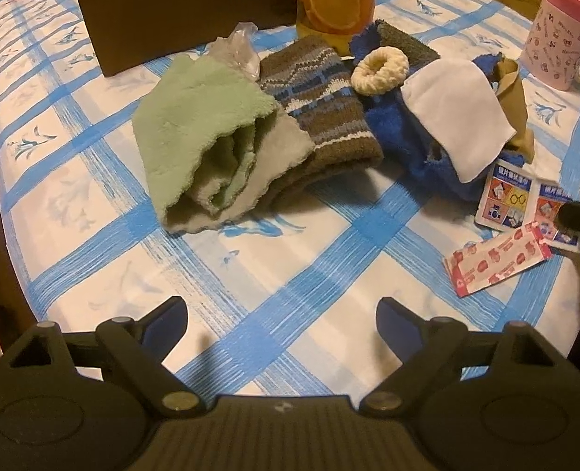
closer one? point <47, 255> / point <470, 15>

point <47, 255>

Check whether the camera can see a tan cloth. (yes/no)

Yes

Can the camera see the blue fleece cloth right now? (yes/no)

Yes

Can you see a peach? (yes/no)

No

